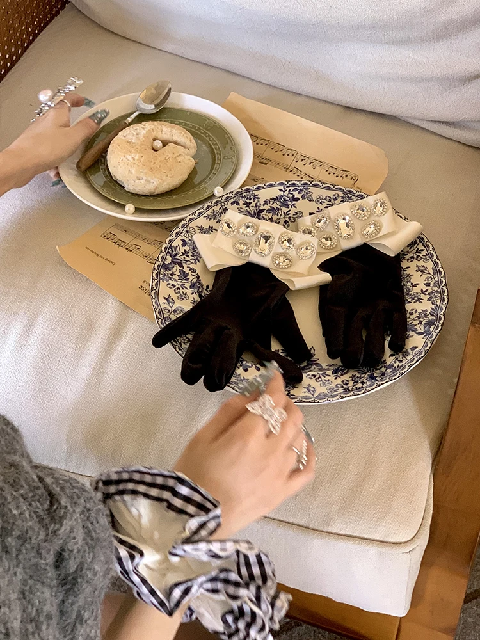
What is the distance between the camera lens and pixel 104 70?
91 centimetres

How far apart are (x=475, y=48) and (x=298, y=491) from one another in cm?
58

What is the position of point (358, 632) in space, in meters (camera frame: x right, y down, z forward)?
(0.15, 0.39, 0.72)

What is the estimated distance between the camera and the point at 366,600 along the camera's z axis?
579 millimetres

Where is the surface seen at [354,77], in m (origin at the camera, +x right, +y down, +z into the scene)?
(0.16, -0.34, 0.81)

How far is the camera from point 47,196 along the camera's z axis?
76cm

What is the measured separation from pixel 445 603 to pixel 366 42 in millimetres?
699

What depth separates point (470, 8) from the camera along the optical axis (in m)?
0.69

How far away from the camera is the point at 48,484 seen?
1.27ft

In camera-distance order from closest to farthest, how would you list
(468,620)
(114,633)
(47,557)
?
(47,557) < (114,633) < (468,620)

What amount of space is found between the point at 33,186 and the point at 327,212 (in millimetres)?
391

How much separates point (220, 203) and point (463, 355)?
1.07 feet

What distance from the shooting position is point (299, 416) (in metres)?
0.50

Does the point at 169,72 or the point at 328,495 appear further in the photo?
the point at 169,72

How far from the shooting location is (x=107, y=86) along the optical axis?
89 cm

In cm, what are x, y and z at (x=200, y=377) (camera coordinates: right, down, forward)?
(-4, 6, 55)

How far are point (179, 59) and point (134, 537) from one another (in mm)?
764

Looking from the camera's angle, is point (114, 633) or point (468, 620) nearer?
point (114, 633)

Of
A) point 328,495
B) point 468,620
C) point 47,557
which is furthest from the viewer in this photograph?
point 468,620

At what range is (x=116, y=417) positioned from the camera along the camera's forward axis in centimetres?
60

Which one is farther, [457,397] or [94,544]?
[457,397]

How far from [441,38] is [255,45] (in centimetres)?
27

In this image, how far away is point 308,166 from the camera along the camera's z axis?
0.78m
